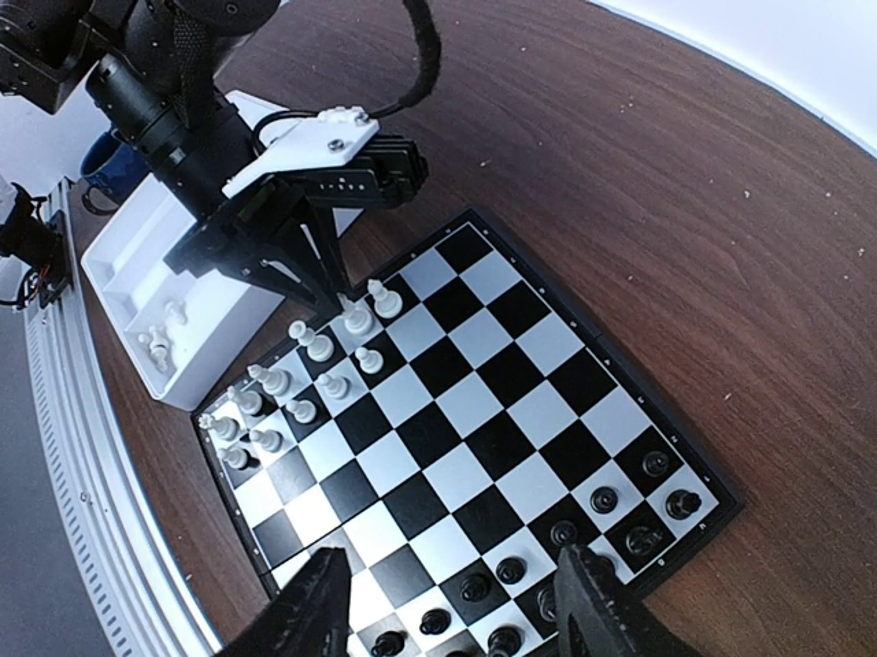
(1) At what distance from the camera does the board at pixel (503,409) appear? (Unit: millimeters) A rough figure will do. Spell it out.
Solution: Two hundred seventy-seven millimetres.
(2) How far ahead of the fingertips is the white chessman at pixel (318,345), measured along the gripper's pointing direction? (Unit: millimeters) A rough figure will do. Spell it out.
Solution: Two hundred twenty-three millimetres.
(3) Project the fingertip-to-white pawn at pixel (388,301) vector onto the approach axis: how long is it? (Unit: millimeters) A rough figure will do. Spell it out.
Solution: Two hundred thirty-six millimetres.
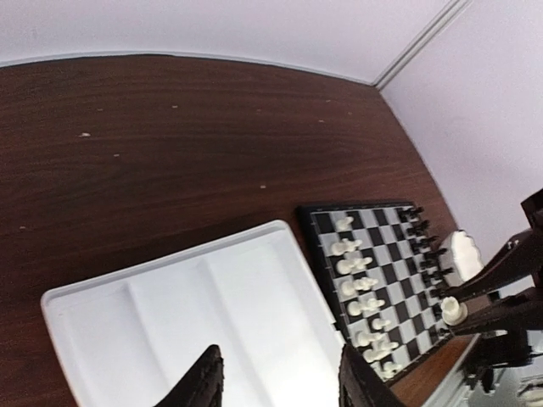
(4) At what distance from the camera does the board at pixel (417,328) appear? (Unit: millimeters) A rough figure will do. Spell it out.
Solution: Three hundred eighty-nine millimetres.
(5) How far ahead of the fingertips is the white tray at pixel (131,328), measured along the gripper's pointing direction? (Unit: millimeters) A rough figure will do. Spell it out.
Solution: One hundred four millimetres.
